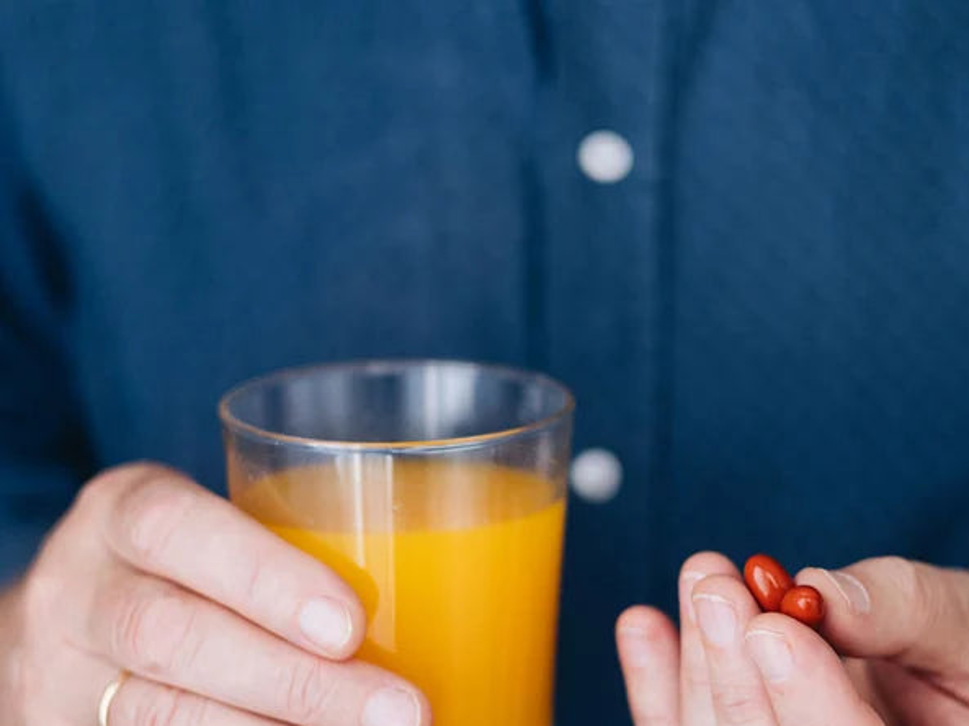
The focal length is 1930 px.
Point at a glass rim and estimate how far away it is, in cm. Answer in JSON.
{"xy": [384, 370], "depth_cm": 48.0}
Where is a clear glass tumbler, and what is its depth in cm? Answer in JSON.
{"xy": [427, 530], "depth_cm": 42.8}
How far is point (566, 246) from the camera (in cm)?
50.5
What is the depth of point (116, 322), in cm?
53.4
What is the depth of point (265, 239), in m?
0.52
